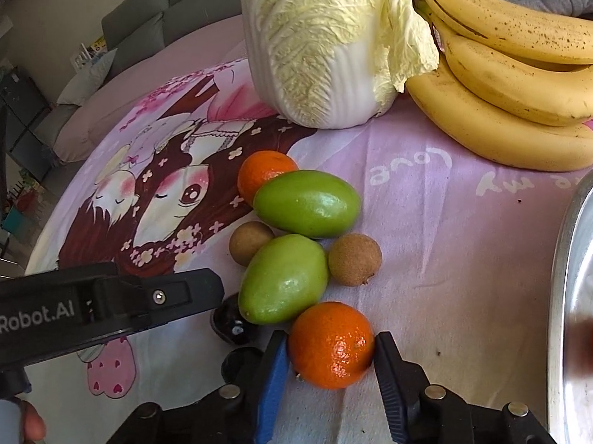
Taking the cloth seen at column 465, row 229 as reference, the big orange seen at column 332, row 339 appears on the left side in the photo.
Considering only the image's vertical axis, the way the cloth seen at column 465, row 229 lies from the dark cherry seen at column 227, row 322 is up.
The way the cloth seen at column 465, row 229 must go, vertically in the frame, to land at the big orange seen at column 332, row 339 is down.
